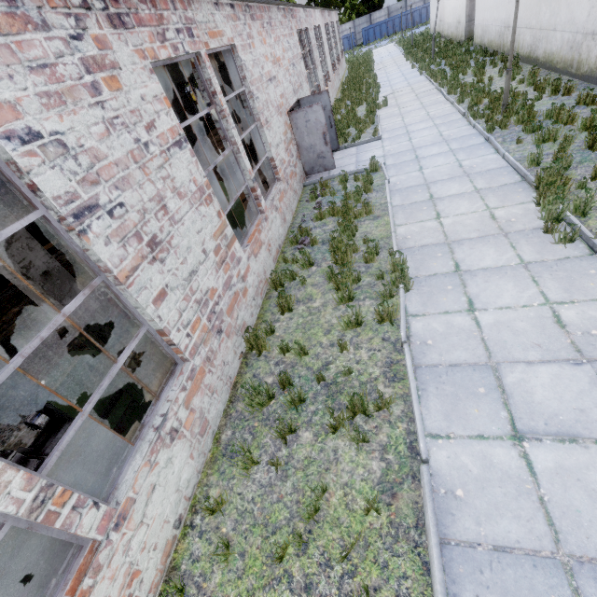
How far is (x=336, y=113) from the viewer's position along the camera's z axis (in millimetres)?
17953

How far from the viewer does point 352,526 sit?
3.17 m

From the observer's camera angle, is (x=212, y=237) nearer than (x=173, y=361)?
No

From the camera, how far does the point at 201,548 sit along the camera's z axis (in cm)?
343

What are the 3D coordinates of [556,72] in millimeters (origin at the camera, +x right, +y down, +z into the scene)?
(10220, -8964, 11828)

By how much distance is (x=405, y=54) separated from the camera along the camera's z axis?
87.7 ft

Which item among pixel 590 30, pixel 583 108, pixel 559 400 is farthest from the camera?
pixel 590 30

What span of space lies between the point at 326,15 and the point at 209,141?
1337cm

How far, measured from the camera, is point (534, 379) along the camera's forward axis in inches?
145

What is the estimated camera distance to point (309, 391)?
454 cm

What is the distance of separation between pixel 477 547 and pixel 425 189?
763cm

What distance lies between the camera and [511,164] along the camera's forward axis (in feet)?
24.9

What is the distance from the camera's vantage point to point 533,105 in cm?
899

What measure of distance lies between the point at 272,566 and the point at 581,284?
221 inches

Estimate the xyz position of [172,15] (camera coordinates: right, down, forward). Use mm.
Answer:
(-1947, -4361, 4598)

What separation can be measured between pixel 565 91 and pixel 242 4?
10.5 m

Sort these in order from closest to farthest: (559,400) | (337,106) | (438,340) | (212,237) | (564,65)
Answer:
(559,400) → (438,340) → (212,237) → (564,65) → (337,106)

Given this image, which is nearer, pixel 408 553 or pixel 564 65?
pixel 408 553

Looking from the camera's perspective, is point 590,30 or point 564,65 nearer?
point 590,30

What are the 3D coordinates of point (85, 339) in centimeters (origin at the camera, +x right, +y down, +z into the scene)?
(-441, 84, 618)

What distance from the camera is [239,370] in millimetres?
5258

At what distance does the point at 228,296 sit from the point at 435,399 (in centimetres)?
357

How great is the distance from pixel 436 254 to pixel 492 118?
653cm
